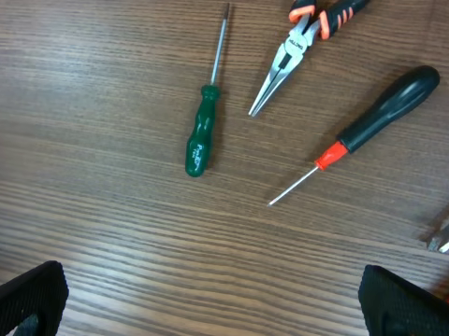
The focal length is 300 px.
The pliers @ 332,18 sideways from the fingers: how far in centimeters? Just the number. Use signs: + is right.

+8.3

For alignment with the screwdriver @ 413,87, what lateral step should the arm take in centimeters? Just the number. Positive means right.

+13.5

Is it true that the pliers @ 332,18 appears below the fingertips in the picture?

no

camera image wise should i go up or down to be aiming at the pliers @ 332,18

up

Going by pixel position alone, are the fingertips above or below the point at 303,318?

above

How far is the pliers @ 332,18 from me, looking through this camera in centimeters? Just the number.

21.2

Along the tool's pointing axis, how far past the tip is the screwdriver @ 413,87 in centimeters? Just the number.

13.5

